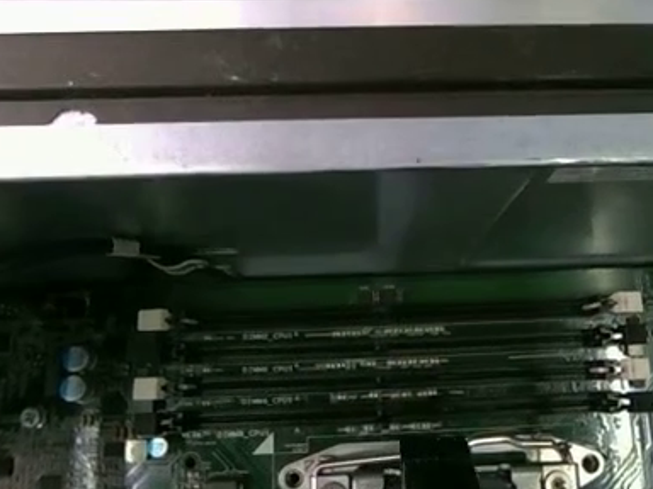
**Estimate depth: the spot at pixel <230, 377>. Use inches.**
Measured from the camera, the spot at pixel <230, 377> is 8.8 in away.

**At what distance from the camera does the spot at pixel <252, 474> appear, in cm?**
From the lens, the spot at pixel <252, 474> is about 21.8 cm away.

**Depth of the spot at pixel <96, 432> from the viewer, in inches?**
From the viewpoint of this photo, the spot at pixel <96, 432> is 8.8 in away.

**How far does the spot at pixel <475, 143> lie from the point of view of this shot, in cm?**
Relative to the camera, the spot at pixel <475, 143> sits at a depth of 8.0 cm.

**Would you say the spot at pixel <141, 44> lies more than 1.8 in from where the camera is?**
Yes

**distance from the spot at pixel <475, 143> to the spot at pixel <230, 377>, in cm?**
The distance separating the spot at pixel <475, 143> and the spot at pixel <230, 377> is roughly 16.0 cm.

